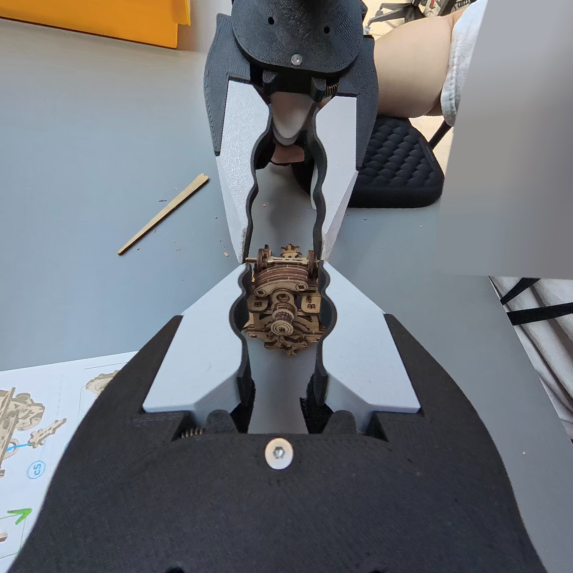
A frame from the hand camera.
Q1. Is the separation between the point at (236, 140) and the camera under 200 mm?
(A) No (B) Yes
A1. (B) Yes

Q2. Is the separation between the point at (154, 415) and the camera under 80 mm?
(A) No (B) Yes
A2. (B) Yes

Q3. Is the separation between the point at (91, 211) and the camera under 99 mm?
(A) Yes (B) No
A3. (B) No

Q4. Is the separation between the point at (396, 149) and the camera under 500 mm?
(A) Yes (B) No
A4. (A) Yes

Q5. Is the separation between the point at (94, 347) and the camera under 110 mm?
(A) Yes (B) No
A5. (B) No

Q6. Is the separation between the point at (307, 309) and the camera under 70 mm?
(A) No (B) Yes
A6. (A) No

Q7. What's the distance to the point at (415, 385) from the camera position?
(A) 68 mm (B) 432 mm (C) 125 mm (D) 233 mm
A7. (A) 68 mm

